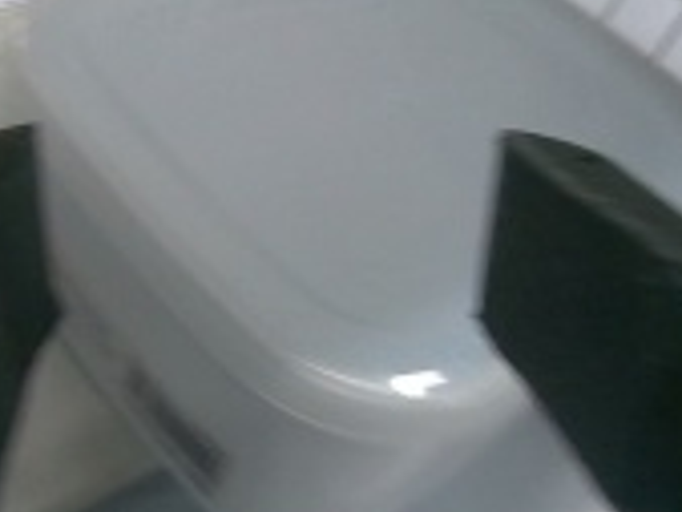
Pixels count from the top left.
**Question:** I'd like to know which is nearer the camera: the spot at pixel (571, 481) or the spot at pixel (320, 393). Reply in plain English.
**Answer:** The spot at pixel (571, 481) and the spot at pixel (320, 393) differ in depth, and the closer of them is the spot at pixel (320, 393).

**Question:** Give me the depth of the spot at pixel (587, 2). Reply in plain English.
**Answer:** Relative to the camera, the spot at pixel (587, 2) sits at a depth of 40.9 cm.

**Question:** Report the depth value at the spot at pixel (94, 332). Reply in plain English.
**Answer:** Seen from the camera, the spot at pixel (94, 332) lies at a depth of 16.5 cm.

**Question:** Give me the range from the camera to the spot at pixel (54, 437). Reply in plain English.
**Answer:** In this image, the depth of the spot at pixel (54, 437) is roughly 17.1 cm.

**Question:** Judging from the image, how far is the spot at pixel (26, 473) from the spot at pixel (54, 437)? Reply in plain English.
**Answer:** Taking depth into account, the spot at pixel (26, 473) and the spot at pixel (54, 437) are 0.9 cm apart.

